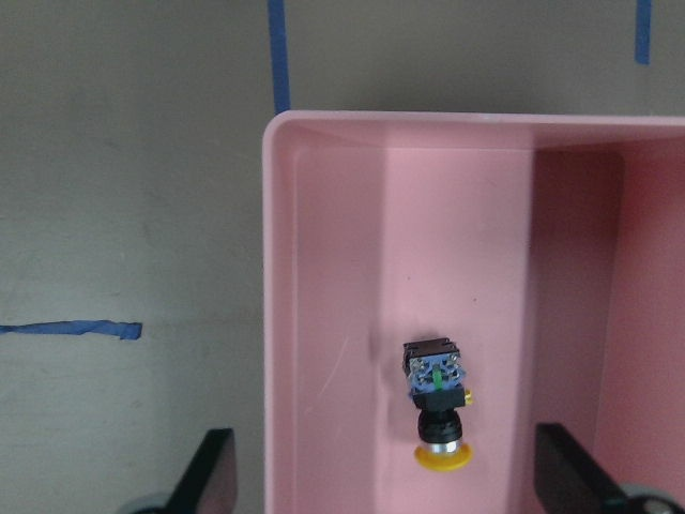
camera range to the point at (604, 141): 29.9 cm
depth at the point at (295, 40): 30.6 cm
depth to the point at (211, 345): 33.3 cm
